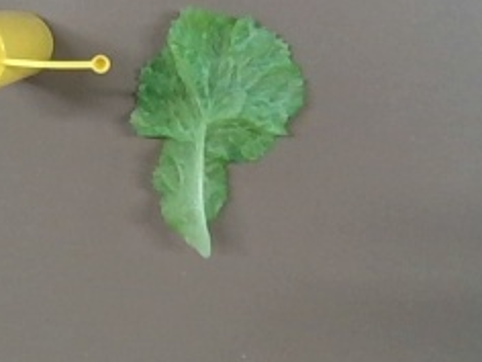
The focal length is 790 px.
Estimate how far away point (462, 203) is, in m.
0.590
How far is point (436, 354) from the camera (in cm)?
60.6
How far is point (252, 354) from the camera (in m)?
0.610
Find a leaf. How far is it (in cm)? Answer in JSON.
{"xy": [219, 93], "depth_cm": 56.8}
